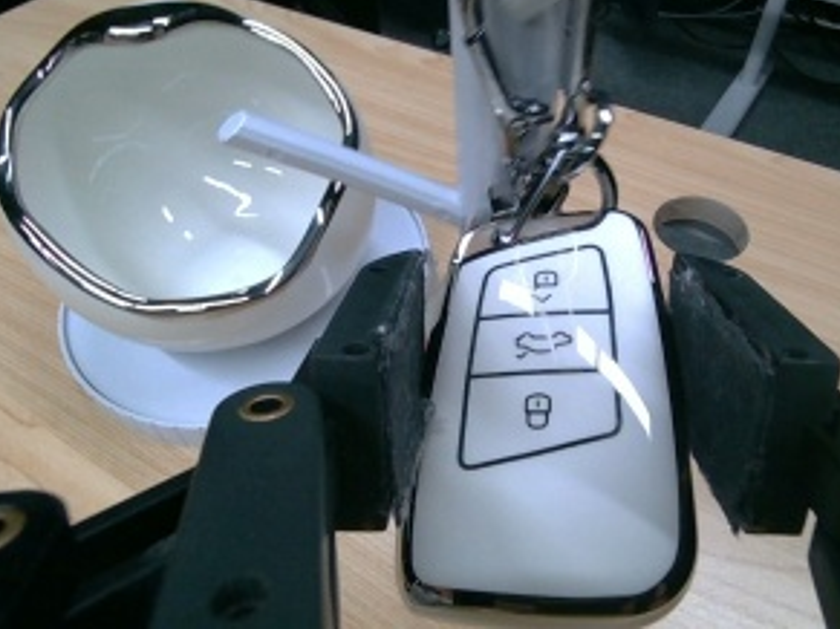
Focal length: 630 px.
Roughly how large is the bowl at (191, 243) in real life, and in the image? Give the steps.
Physical size ~ 13.2 cm
Opposite edges: (55, 45), (318, 308)
Size in pixels = sqrt((318 - 55)**2 + (308 - 45)**2) = 372 px
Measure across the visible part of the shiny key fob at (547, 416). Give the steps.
Physical size ~ 3.5 cm
Opposite edges: (431, 416), (679, 416)
Size in pixels = 679 - 431 = 248 px
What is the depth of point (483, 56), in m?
0.088
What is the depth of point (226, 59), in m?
0.246
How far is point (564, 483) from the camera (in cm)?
8.3
